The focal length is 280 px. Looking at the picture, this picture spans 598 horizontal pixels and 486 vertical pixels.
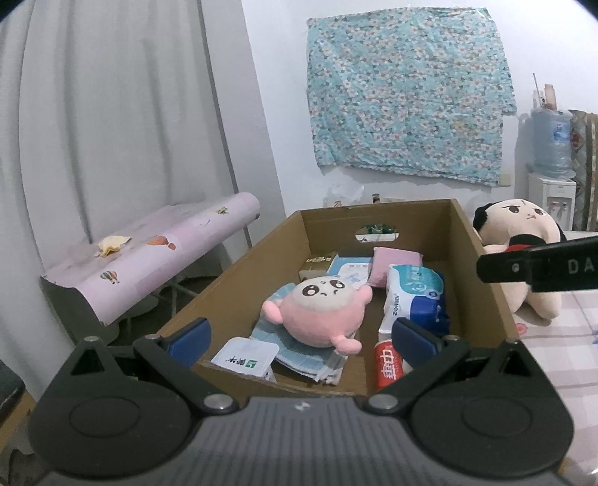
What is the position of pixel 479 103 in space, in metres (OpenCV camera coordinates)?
(1.072, -0.910, 1.214)

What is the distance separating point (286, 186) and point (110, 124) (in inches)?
38.90

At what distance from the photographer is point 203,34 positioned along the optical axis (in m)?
1.162

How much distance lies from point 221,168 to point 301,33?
1150 mm

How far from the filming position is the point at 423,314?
26.5 cm

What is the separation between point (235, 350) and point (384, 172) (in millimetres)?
1700

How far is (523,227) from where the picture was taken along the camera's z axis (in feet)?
0.901

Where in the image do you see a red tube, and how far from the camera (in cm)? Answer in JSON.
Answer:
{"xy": [386, 366], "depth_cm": 24.4}

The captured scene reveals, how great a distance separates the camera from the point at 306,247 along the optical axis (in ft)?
1.681

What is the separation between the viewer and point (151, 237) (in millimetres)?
735

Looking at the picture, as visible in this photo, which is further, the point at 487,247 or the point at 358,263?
the point at 358,263

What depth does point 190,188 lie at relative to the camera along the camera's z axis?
4.430ft

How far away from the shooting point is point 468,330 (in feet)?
0.789

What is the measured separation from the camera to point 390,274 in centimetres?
33.5

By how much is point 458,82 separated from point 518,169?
65.3 cm

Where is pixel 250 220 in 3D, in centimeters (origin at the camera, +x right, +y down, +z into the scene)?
(-20.2, -13.9, 108.9)

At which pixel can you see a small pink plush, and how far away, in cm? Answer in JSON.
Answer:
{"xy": [321, 310], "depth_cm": 28.2}

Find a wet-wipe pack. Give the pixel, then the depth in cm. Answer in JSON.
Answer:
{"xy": [414, 295], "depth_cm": 28.8}

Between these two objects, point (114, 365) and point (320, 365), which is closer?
point (114, 365)
